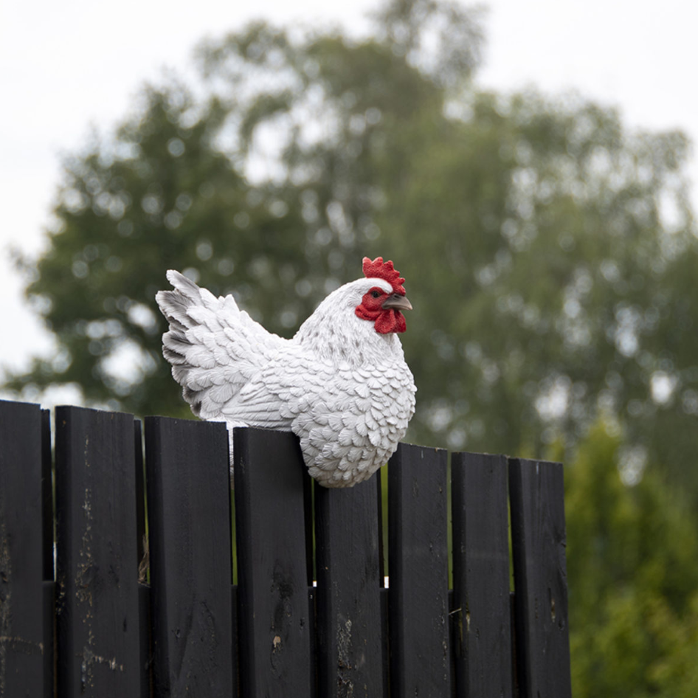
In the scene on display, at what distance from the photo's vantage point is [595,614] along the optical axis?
1590 centimetres

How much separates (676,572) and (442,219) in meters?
12.3

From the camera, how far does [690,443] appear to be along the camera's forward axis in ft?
79.3

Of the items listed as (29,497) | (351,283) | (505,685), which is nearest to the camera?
(29,497)

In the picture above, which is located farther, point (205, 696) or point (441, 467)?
point (441, 467)

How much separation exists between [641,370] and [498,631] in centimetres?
2124

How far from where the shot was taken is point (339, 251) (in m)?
31.0

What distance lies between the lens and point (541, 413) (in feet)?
88.3

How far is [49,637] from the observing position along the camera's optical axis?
320 cm

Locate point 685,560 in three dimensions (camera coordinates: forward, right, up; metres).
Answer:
(16.48, 3.03, -1.91)

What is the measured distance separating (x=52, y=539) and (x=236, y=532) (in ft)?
2.18

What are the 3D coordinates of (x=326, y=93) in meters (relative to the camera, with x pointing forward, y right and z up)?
(32.47, -0.40, 4.54)

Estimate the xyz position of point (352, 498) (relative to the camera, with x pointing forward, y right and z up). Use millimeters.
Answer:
(4301, 8, -352)

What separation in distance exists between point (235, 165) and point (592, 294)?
6686mm

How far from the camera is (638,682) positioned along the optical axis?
1456cm

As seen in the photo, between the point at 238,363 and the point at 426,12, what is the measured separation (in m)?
30.0

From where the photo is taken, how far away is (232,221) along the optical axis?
26.9m

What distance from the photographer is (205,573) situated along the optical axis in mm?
3687

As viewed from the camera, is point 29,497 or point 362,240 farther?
point 362,240

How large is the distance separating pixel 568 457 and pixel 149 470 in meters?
22.4

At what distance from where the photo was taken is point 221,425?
3.80 metres

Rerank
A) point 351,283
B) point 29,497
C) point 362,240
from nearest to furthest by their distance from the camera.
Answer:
point 29,497 < point 351,283 < point 362,240

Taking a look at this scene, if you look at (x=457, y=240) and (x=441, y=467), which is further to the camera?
(x=457, y=240)
